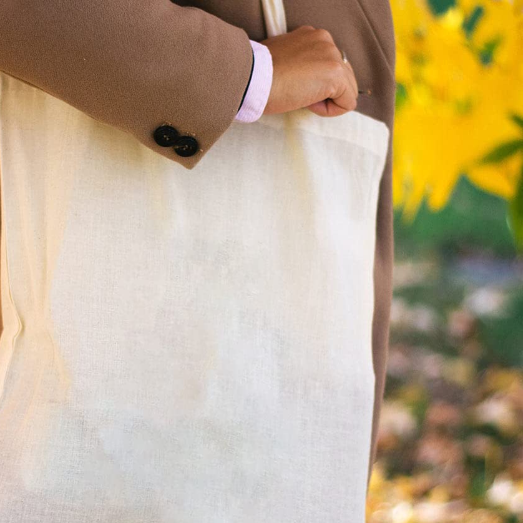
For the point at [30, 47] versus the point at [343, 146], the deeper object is the point at [343, 146].
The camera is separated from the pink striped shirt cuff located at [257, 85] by 42.7 in.
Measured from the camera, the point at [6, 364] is 43.2 in away.
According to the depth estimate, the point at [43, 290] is 42.8 in from the camera.
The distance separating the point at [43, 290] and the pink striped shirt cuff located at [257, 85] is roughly 10.0 in.
